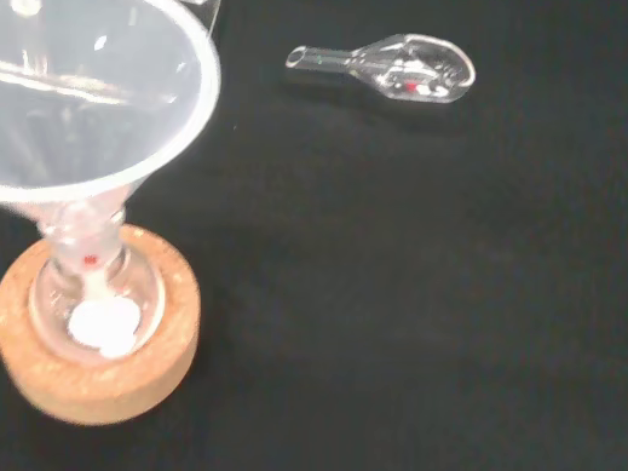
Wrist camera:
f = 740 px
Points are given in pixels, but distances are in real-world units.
Between point (177,229) and point (421,338), the distance is 0.126 m.
Seen from the camera, point (587,137) lies at a depth of 0.430 m.
The depth of point (259,407) is 0.313 m.
